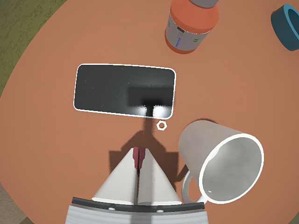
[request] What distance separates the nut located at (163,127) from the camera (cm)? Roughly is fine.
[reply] Approximately 20 centimeters
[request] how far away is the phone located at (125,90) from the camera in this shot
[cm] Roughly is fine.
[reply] Approximately 19 centimeters
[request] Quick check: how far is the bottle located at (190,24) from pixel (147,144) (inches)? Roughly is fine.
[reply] Approximately 7 inches
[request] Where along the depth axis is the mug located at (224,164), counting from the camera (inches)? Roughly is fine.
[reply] Approximately 7 inches
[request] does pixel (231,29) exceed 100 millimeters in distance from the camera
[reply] Yes
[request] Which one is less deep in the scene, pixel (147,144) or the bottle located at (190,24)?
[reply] The bottle located at (190,24)
